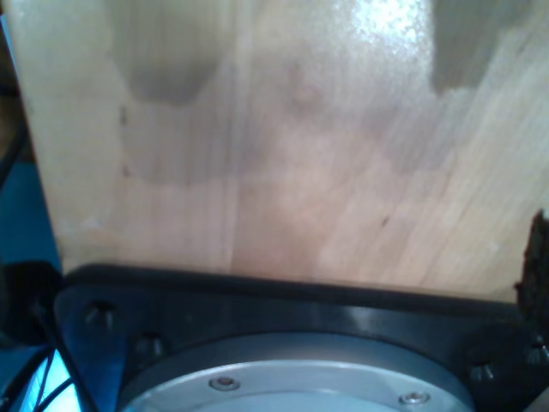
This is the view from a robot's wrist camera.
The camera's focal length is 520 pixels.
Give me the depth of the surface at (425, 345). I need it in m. Approximately 0.150 m.
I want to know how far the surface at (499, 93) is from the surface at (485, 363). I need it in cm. Somewhere around 9.0 cm.
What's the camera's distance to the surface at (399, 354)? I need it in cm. I'd estimate 14.2 cm.
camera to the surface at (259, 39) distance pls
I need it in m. The camera is 0.095 m from the surface at (259, 39).
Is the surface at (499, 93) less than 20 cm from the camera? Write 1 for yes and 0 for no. 1
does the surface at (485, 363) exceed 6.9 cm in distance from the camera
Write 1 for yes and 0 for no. 1
